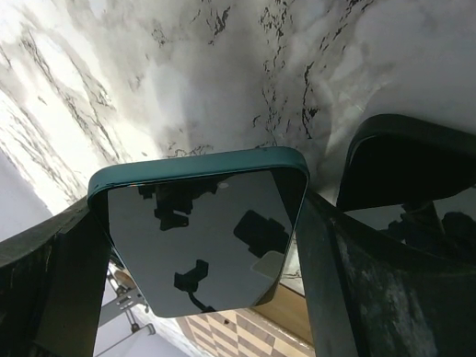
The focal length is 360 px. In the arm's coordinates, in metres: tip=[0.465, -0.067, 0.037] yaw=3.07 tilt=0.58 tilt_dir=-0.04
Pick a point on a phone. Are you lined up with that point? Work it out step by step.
Phone: at (199, 227)
Spot straight below the gripper: (206, 192)
Offset right in the image ≈ 0.008 m
Offset up in the image ≈ 0.005 m, after correcting for the viewing angle (in raw pixels, the point is below the landing spot)
Image right, in the arm's axes = (cos(yaw), sin(yaw)) = (cos(3.07), sin(3.07)) = (-0.997, 0.072)
Image up, in the arm's axes = (-sin(yaw), cos(yaw)) = (-0.072, -0.997)
Move = offset right · image right + offset up · image up = 0.008 · (-0.997, 0.072) + 0.005 · (-0.072, -0.997) = (-0.008, -0.004) m
Target = tip + move = (0.465, -0.067) + (-0.008, -0.004) = (0.457, -0.071) m
Distance to move = √((-0.008)² + (-0.004)²) = 0.009 m
Lined up (within 0.02 m)? 0.009 < 0.02, so yes
